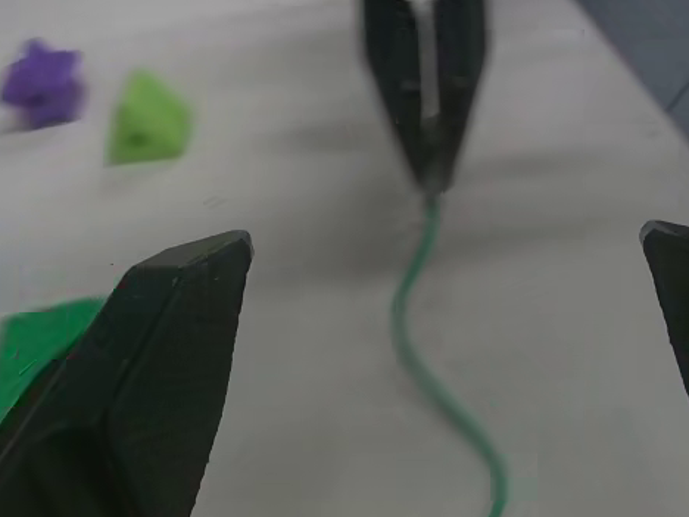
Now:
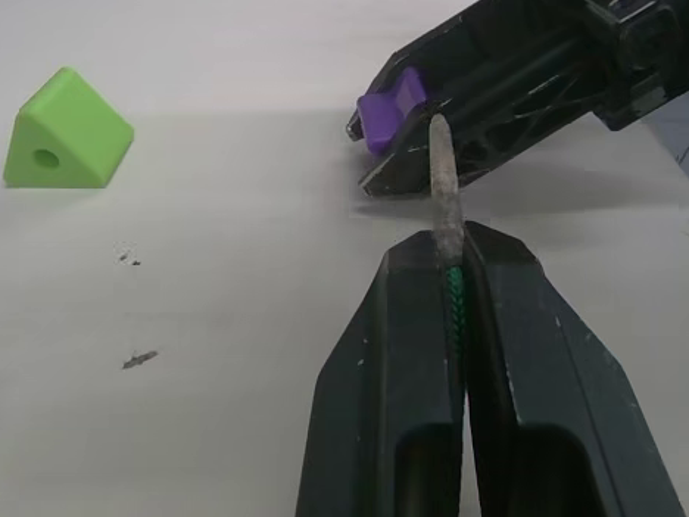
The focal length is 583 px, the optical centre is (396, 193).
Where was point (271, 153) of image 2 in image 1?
[307, 113]
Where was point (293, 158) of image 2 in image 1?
[325, 114]
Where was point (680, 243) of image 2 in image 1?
[634, 141]
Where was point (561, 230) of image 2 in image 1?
[539, 142]
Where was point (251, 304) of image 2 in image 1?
[309, 223]
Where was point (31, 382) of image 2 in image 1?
hidden
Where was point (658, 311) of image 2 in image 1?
[613, 192]
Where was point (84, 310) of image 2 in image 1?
[191, 242]
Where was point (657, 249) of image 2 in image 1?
[615, 147]
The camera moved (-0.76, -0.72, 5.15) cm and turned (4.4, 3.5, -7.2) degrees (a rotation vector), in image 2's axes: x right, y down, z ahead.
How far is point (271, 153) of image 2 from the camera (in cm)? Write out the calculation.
Same point in image 1: (307, 113)
Lens distortion: small
With the camera's turn undone = (307, 113) rotated by (-4.4, -3.5, 7.2) degrees = (279, 145)
Shift in x = 279 - 271 = 8 px, too small to triangulate
Depth by eye ~ 20.3 cm
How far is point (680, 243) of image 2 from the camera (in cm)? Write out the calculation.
Same point in image 1: (634, 141)
Lens distortion: small
With the camera's turn undone = (634, 141) rotated by (-4.4, -3.5, 7.2) degrees = (595, 214)
Shift in x = 595 - 680 = -85 px
Pixels from centre = 595 - 396 = 199 px
Depth = (focal length * move right - pixels from centre * move ahead) / shift = (583 * (-0.76) - 199 * 5.15) / (-85) = (-443.08 - 1024.85) / (-85) = -1467.93 / (-85) = 17.3 cm
